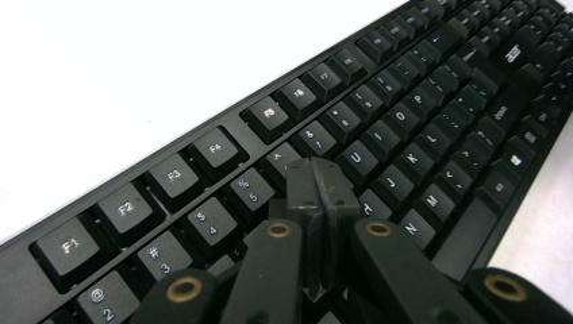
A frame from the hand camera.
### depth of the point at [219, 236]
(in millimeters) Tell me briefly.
The point at [219, 236] lies at roughly 102 mm from the camera.

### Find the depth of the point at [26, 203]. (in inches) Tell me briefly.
In camera coordinates, the point at [26, 203] has a depth of 4.4 in.

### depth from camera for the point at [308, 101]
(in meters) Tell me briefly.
In this image, the depth of the point at [308, 101] is roughly 0.136 m.

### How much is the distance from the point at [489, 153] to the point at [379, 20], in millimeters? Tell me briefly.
The straight-line distance between the point at [489, 153] and the point at [379, 20] is 101 mm.

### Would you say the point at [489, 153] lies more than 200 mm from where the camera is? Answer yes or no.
No.

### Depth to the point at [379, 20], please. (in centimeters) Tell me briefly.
Relative to the camera, the point at [379, 20] sits at a depth of 18.1 cm.

